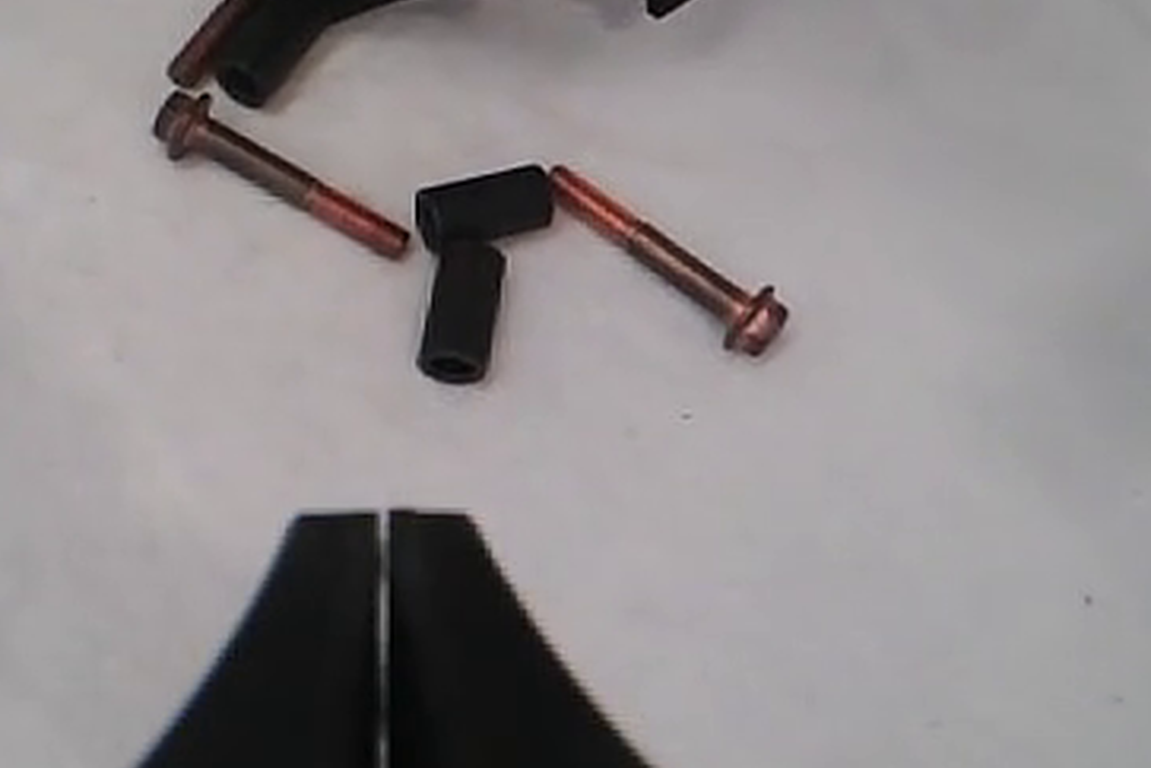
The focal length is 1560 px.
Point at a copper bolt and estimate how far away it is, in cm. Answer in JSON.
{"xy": [756, 318], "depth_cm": 40.0}
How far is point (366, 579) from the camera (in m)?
0.103
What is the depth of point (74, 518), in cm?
36.4
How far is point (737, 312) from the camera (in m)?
0.403
